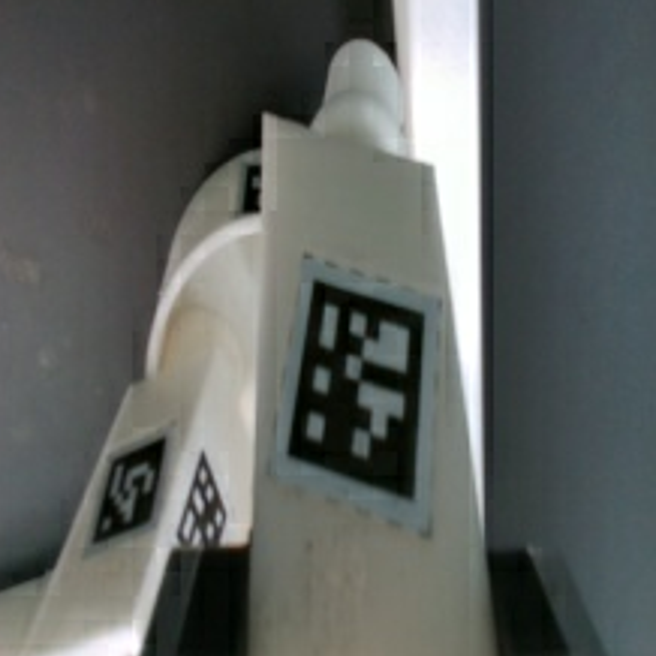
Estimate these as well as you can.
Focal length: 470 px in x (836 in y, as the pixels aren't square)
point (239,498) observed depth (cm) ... 18
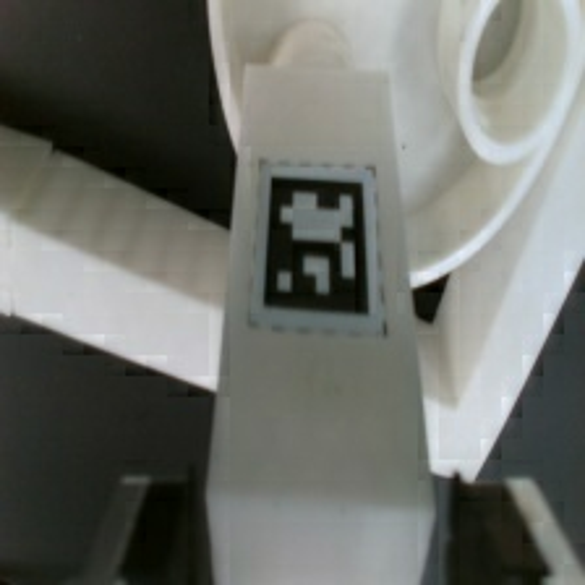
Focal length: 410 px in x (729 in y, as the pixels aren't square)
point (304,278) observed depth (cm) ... 8
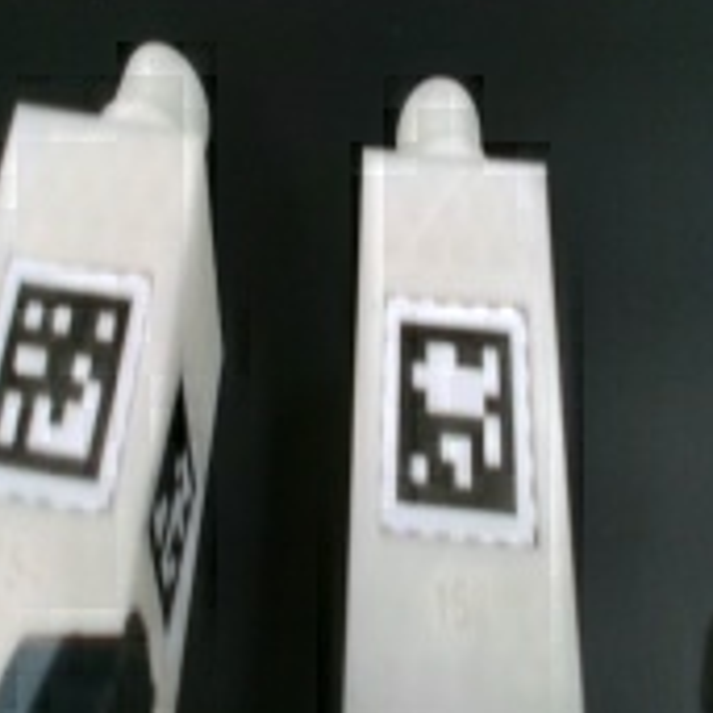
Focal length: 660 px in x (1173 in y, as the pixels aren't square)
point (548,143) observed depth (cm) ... 17
